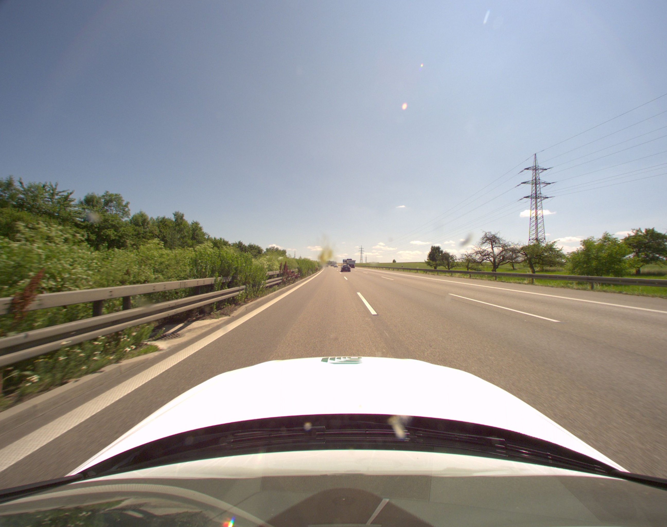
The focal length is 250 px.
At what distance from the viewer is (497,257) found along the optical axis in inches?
1892

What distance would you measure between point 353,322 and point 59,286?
6.07 meters

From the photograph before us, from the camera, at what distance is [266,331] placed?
572 centimetres

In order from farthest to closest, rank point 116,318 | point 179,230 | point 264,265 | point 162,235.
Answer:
point 179,230 → point 162,235 → point 264,265 → point 116,318

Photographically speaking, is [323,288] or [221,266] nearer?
[221,266]

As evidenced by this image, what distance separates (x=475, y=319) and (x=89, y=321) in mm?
7877

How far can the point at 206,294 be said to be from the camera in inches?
278

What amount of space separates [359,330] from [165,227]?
53163 millimetres

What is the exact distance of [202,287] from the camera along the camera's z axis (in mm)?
7546

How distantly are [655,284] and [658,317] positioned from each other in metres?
6.61

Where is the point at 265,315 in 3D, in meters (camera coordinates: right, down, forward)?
(-2.23, 1.62, 7.62)

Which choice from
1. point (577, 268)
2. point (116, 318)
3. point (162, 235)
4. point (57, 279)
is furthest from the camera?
point (162, 235)

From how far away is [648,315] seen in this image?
672cm

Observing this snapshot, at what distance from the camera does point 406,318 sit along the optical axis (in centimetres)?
683

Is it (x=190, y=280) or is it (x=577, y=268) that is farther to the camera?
(x=577, y=268)

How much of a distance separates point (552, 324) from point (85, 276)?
1001 centimetres

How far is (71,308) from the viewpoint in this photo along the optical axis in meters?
4.42

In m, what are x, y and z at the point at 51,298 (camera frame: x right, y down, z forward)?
(-3.83, 0.48, 3.34)

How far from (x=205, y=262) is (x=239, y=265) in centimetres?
189

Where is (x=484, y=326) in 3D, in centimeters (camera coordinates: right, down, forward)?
(342, 148, 581)

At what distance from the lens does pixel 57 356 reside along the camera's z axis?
3.47 meters

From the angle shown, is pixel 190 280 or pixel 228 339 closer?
pixel 228 339

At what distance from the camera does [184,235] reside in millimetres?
51543
